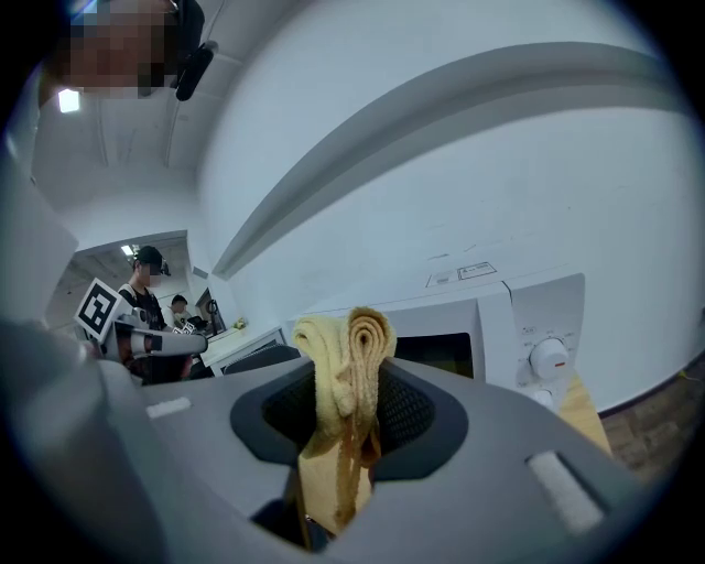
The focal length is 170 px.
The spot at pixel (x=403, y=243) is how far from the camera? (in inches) 22.9 inches
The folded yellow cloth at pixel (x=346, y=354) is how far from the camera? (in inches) 3.6 inches
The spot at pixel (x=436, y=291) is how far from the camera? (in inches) 7.5 inches
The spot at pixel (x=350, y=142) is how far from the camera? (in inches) 21.0 inches
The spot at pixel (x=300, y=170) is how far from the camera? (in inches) 24.1 inches
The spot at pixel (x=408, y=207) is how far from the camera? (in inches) 21.4 inches
